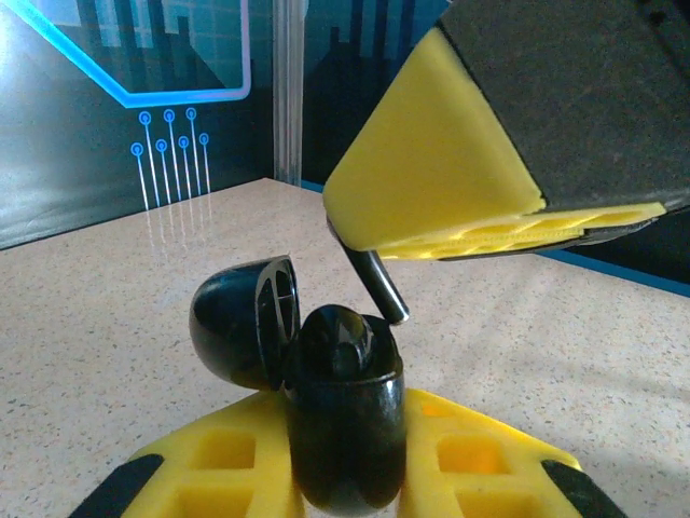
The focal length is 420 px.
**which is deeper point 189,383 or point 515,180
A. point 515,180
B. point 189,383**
B

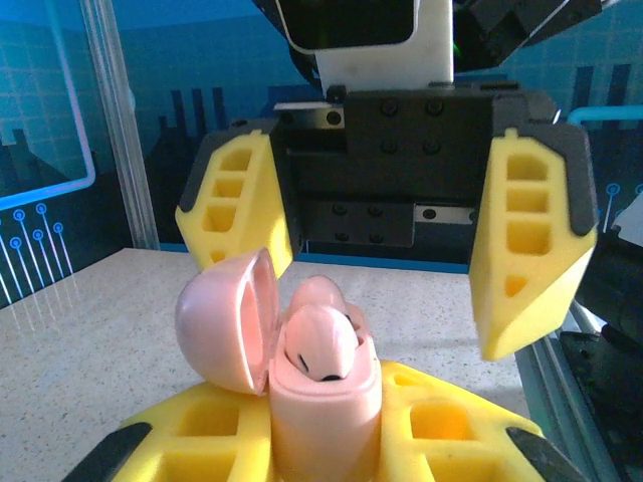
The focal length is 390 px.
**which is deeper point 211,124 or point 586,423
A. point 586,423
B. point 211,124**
B

